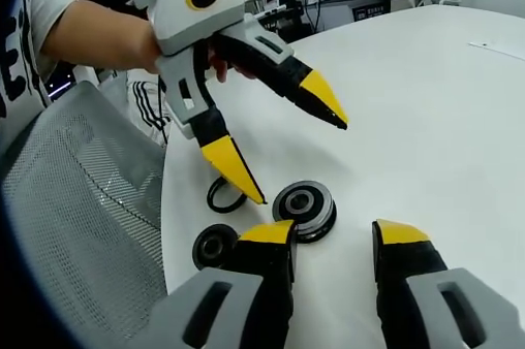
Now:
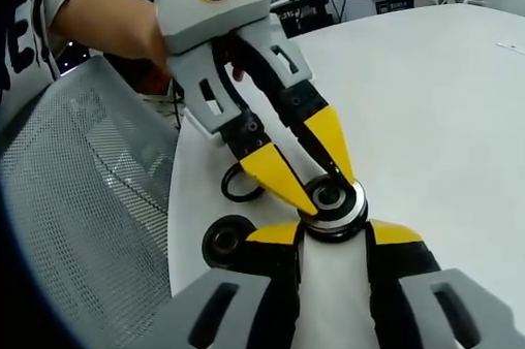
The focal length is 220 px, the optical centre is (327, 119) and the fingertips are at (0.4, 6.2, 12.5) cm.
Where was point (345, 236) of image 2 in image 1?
[318, 236]
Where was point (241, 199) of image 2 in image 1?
[225, 210]
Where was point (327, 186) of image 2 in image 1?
[299, 192]
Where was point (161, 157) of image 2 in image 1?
[151, 176]
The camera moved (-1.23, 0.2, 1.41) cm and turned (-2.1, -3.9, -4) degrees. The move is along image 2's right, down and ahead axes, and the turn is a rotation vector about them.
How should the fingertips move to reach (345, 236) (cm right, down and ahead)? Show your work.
Same point in image 1: (318, 236)
Lens distortion: too large to triangulate
Depth ≈ 11.4 cm
Right of the camera ≈ 1.1 cm
Down from the camera ≈ 6.8 cm
From the fingertips = (right, down, depth) - fingertips = (1.1, 6.8, 11.4) - (0.4, 6.2, 12.5) = (0.7, 0.6, -1.1) cm
If I closed now, would that point be between the fingertips? yes
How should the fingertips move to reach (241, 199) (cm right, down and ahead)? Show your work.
Same point in image 1: (225, 210)
Lens distortion: too large to triangulate
Depth ≈ 15.5 cm
Right of the camera ≈ -6.8 cm
Down from the camera ≈ 6.3 cm
From the fingertips = (right, down, depth) - fingertips = (-6.8, 6.3, 15.5) - (0.4, 6.2, 12.5) = (-7.2, 0.1, 3.0) cm
If I closed now, would that point be between the fingertips? no
